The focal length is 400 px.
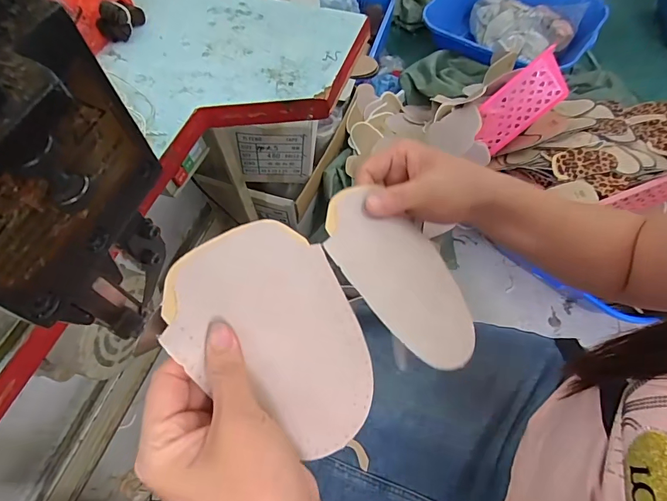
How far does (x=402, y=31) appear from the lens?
168.9 centimetres

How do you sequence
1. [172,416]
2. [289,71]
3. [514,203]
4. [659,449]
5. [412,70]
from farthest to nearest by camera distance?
1. [412,70]
2. [289,71]
3. [514,203]
4. [659,449]
5. [172,416]

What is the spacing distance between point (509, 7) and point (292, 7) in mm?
1307

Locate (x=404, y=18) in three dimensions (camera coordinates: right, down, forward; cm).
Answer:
(29.3, -96.1, 164.5)

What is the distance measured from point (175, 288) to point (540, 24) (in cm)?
168.4

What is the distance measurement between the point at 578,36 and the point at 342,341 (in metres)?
1.83

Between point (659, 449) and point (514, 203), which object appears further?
point (514, 203)

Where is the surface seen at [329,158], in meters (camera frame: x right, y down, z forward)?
(-0.011, -0.268, 1.160)

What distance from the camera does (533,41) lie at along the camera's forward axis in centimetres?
137.4

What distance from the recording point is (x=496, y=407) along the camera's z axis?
42.9 cm

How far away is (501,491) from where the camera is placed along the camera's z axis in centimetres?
39.6

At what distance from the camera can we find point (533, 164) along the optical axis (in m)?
0.98

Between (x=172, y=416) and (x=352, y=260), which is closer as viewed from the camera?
(x=172, y=416)

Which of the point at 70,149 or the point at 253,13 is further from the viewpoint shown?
the point at 253,13

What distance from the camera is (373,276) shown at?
26.5 centimetres

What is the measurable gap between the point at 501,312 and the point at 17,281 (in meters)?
1.16

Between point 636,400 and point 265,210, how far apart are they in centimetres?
94.0

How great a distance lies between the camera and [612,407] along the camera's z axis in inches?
11.65

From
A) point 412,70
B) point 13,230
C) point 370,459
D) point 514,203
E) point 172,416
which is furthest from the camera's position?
point 412,70

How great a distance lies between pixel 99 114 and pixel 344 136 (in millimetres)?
1099

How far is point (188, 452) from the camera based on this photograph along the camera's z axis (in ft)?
0.59

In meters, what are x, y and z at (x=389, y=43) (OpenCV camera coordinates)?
(0.229, -0.848, 1.622)

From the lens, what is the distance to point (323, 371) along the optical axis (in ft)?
0.79
